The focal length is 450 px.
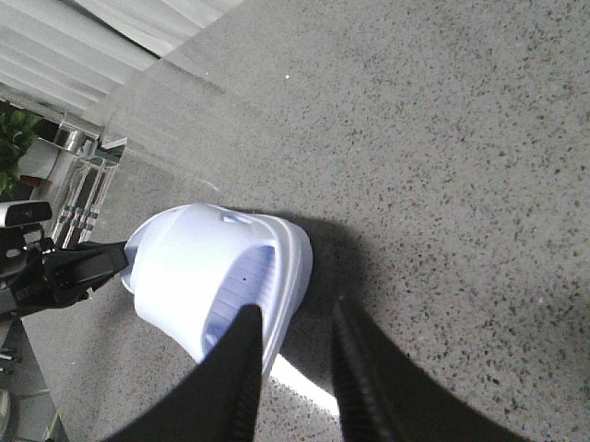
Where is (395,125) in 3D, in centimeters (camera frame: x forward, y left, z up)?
(30.5, -6.6, 5.8)

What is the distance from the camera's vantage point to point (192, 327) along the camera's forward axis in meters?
0.269

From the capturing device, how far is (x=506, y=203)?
22.4 centimetres

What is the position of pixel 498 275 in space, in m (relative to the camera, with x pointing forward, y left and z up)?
(0.214, -0.094, -0.030)

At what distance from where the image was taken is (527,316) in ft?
0.646

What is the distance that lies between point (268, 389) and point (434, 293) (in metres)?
0.141

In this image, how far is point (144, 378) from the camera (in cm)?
46.4

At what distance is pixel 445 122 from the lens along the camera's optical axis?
10.74 inches

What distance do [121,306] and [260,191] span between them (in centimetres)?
29.8

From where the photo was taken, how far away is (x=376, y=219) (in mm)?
289

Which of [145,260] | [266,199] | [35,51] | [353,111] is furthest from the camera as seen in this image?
[35,51]

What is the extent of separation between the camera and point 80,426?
551mm

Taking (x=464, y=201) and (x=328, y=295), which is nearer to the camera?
(x=464, y=201)

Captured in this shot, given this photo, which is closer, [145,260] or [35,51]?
[145,260]

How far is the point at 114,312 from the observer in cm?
60.0

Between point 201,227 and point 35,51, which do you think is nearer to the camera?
point 201,227

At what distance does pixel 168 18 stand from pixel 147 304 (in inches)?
23.68

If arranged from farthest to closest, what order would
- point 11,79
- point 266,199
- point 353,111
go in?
point 11,79 → point 266,199 → point 353,111

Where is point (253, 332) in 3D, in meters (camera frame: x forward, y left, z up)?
(0.100, 0.010, -0.027)

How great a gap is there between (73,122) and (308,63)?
0.882 metres

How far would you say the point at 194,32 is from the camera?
2.559 ft

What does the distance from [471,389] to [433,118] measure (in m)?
0.158

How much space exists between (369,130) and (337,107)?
5.2 centimetres
